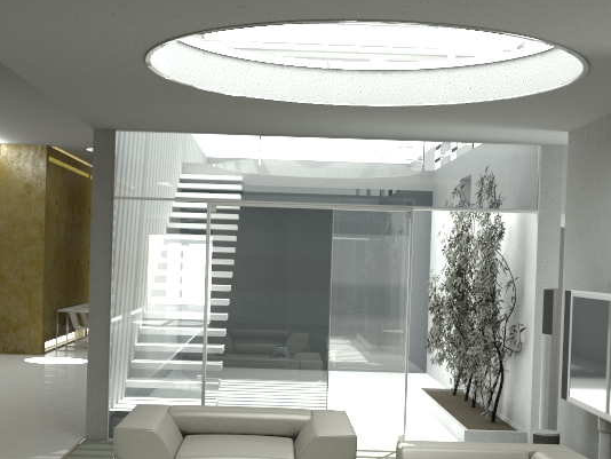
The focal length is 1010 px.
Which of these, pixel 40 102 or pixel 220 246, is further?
pixel 40 102

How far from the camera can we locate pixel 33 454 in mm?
7971

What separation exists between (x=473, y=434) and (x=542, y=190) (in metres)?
2.24

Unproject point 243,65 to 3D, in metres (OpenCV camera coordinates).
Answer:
(-0.41, -1.08, 6.78)

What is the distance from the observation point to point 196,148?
886 cm

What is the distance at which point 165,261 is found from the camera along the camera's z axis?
8.83 meters

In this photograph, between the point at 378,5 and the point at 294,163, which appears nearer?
the point at 378,5

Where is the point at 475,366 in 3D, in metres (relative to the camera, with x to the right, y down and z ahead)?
(1.61, 1.31, 9.60)

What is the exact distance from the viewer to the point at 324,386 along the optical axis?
879 cm

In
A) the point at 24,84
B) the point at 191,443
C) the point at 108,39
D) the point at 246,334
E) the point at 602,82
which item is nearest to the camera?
the point at 108,39

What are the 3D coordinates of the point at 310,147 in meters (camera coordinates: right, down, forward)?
(0.04, -0.71, 8.89)

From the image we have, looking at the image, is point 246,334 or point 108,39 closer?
point 108,39

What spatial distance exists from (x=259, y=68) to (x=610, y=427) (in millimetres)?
3251

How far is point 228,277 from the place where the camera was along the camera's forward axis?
8792 mm

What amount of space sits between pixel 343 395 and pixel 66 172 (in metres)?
10.1

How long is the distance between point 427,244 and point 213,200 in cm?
678

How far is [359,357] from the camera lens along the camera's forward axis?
8.81 meters

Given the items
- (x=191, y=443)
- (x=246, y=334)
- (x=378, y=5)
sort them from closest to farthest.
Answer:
(x=378, y=5)
(x=191, y=443)
(x=246, y=334)

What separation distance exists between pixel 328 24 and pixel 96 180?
3591mm

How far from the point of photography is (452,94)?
6.85 meters

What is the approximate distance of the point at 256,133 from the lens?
8818mm

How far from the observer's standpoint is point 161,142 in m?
8.86

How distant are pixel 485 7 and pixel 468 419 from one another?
6.23 meters
